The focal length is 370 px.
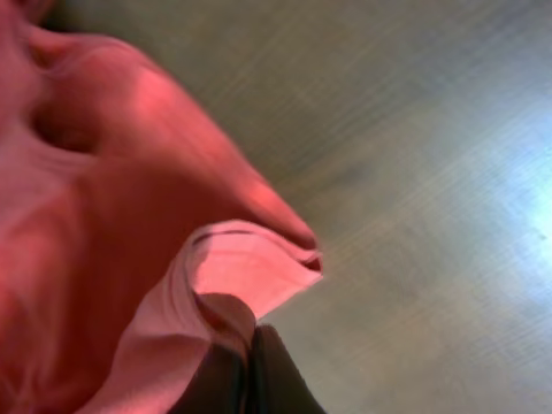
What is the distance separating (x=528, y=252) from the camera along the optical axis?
17.5 centimetres

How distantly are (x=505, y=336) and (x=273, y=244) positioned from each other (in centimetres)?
12.2

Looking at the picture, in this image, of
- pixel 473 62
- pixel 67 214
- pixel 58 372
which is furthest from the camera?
pixel 58 372

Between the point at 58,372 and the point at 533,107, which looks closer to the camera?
the point at 533,107

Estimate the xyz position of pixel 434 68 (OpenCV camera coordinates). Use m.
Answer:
(0.064, -0.056, 0.156)

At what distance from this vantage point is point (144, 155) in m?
0.172

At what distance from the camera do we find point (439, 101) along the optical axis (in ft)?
0.523

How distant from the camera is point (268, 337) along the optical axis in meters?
0.083

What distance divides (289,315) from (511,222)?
112 millimetres

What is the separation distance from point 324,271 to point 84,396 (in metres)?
0.153

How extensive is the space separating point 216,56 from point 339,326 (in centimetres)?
14.6

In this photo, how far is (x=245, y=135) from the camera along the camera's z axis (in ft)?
0.566

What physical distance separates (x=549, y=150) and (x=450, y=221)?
47 mm

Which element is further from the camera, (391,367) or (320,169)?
(391,367)

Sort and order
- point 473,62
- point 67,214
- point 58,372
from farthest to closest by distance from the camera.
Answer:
point 58,372 → point 67,214 → point 473,62

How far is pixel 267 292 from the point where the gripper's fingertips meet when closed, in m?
0.090

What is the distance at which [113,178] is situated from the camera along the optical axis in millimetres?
177

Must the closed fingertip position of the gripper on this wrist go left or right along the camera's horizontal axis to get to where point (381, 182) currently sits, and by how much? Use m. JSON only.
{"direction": "right", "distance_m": 0.055}

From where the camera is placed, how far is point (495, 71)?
0.505 ft

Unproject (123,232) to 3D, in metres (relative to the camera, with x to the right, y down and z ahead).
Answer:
(-0.078, 0.013, 0.184)

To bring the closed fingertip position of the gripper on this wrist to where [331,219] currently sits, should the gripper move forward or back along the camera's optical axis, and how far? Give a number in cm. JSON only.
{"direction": "forward", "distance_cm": 8.6}

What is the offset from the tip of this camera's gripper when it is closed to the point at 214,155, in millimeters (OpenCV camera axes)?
(-21, -58, 75)

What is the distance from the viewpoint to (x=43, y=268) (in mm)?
192

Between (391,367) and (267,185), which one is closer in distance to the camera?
(267,185)

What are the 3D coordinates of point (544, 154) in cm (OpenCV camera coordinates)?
(11.0, -2.2, 16.2)

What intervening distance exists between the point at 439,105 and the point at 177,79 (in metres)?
0.114

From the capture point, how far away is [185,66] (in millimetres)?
166
